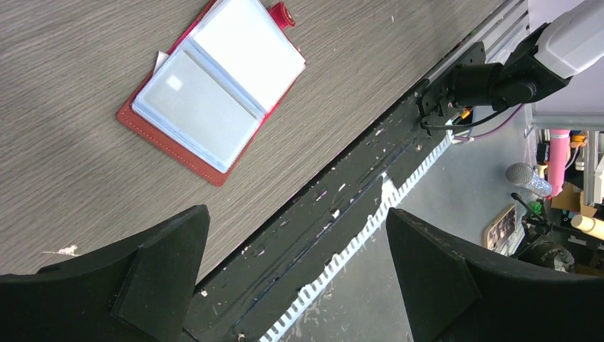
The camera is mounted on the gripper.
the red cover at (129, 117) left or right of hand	Left
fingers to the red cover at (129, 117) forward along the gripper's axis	10.0 cm
